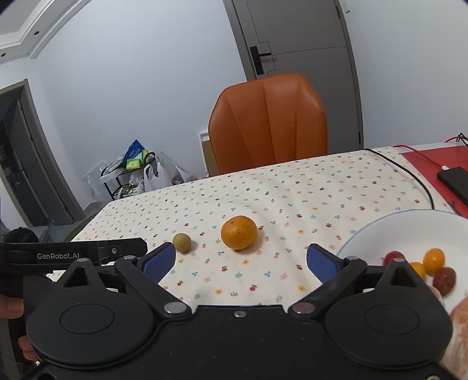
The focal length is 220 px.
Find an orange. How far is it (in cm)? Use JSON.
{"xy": [239, 231], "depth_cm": 25.1}
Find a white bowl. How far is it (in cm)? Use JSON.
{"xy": [411, 232], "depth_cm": 17.1}
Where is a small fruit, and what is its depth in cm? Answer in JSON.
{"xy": [182, 242], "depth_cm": 28.4}
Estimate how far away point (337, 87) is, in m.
1.508
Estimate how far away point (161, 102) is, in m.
1.733
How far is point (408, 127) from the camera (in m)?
0.911
